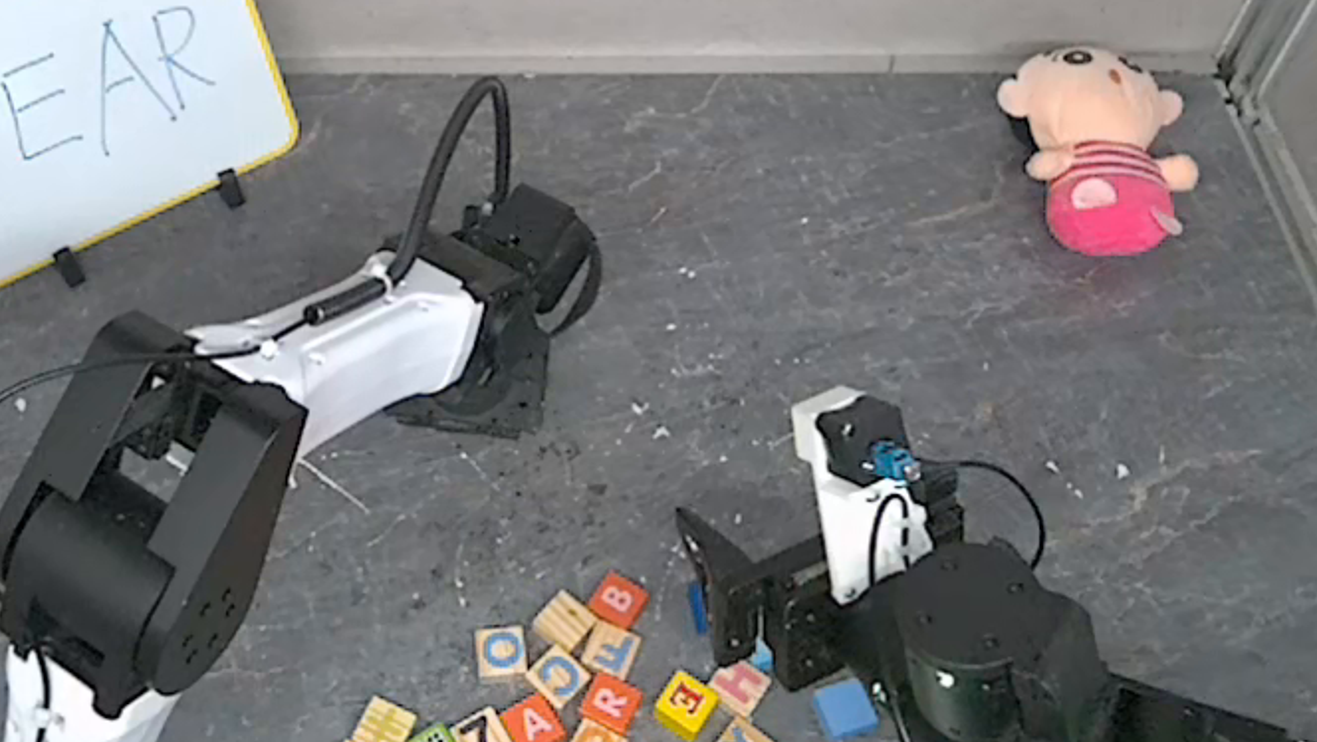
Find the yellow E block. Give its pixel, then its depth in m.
(687, 707), 0.873 m
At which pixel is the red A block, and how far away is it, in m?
(536, 727), 0.865 m
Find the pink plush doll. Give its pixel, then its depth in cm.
(1095, 120), 111.3 cm
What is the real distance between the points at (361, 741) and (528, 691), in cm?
10.5
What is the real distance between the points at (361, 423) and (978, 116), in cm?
72.9
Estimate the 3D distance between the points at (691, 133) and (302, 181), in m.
0.321
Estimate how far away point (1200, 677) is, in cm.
90.3
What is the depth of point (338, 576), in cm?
94.8
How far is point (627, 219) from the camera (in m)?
1.136
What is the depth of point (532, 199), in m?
0.841
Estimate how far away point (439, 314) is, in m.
0.702
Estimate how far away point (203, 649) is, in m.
0.575
